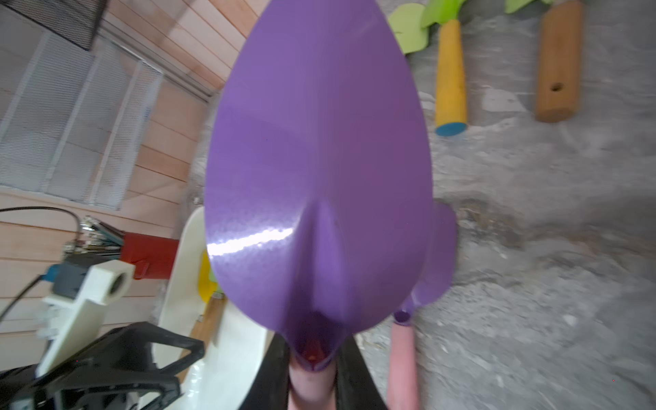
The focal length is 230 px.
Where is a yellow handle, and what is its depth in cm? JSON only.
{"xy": [449, 90], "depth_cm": 20.5}
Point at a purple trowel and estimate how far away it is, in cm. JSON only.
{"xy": [319, 214], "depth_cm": 6.3}
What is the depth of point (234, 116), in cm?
6.4
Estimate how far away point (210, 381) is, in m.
0.358
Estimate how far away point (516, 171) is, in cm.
18.2
